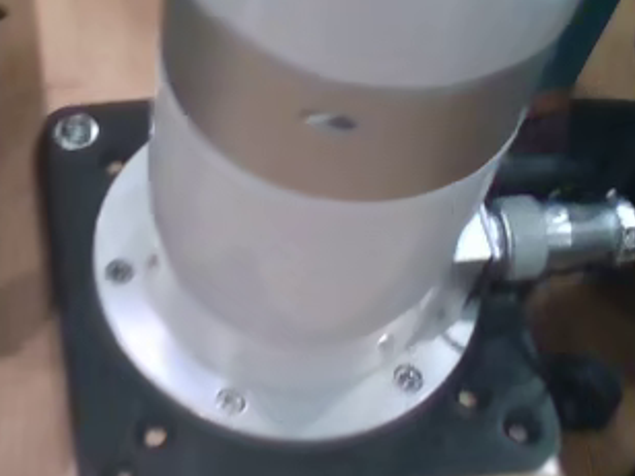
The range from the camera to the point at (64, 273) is 39.1 cm.
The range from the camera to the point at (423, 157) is 27.8 cm.
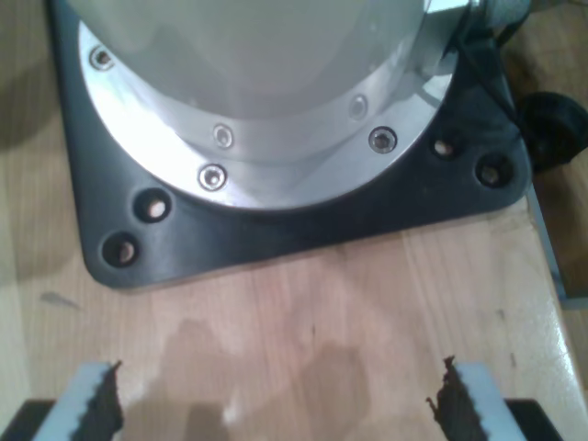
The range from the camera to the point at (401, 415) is 17.4 cm.
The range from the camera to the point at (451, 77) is 17.5 cm.
